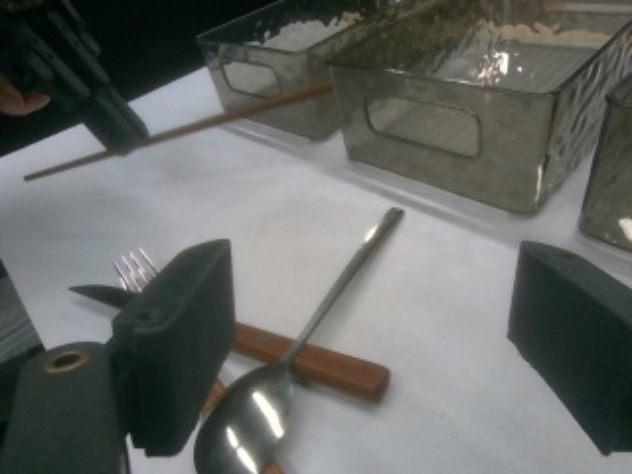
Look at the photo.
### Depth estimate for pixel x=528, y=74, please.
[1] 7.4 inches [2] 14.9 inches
[2] 14.9 inches

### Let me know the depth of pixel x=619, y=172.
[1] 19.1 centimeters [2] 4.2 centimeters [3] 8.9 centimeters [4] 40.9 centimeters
[1] 19.1 centimeters

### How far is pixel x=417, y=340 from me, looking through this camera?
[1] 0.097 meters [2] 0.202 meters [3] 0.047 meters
[2] 0.202 meters

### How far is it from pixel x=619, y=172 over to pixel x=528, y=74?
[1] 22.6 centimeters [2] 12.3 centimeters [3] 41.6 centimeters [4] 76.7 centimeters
[1] 22.6 centimeters

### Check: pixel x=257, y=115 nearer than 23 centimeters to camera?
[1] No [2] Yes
[1] No

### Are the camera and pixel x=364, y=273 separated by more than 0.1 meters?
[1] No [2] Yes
[2] Yes

